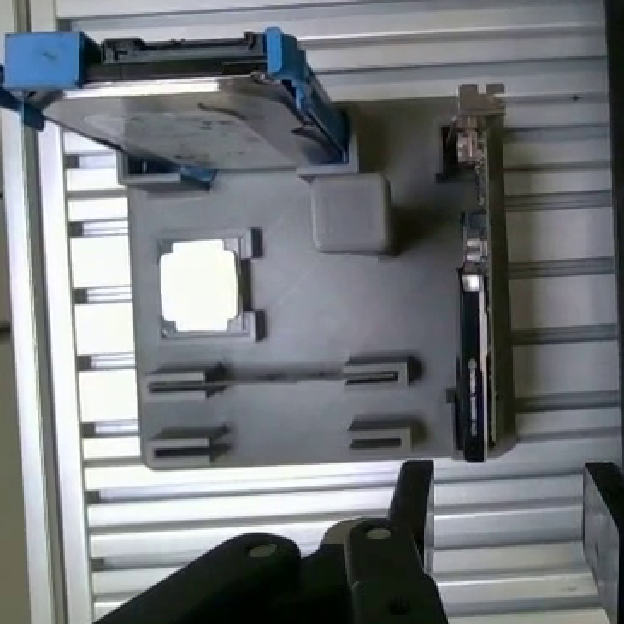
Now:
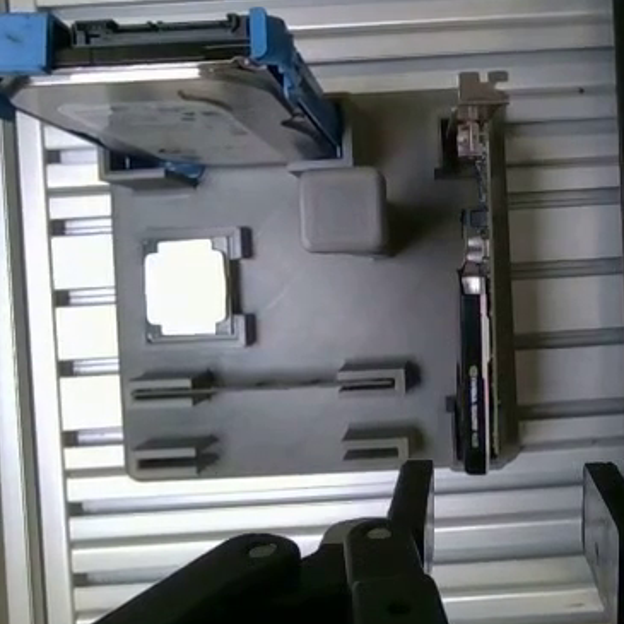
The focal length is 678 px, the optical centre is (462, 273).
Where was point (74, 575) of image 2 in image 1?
[92, 560]
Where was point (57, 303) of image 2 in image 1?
[75, 301]
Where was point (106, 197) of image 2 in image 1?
[123, 200]
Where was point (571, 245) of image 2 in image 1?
[566, 245]
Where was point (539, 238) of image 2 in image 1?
[535, 239]
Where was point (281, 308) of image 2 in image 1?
[289, 305]
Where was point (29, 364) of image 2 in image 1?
[49, 359]
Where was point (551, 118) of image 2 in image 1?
[546, 125]
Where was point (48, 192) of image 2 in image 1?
[67, 195]
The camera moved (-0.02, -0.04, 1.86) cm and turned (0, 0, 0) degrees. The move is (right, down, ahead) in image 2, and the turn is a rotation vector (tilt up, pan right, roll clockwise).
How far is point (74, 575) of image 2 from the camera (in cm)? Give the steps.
Match in image 1: (92, 560)
Lens distortion: small
Without the rotation = (92, 560) rotated by (0, 0, 0) degrees = (92, 560)
Shift in x = 92 - 74 = 18 px
Pixels from centre = 92 - 462 = -370 px
Depth = (focal length * move right - pixels from centre * move ahead) / shift = (678 * (-0.02) - (-370) * 1.86) / 18 = (-13.56 - (-688.2)) / 18 = 674.64 / 18 = 37.5 cm
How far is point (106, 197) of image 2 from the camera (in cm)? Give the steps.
Match in image 1: (123, 200)
Lens distortion: small
Without the rotation = (123, 200) rotated by (0, 0, 0) degrees = (123, 200)
Shift in x = 123 - 106 = 17 px
Pixels from centre = 123 - 462 = -339 px
Depth = (focal length * move right - pixels from centre * move ahead) / shift = (678 * (-0.02) - (-339) * 1.86) / 17 = (-13.56 - (-630.54)) / 17 = 616.98 / 17 = 36.3 cm
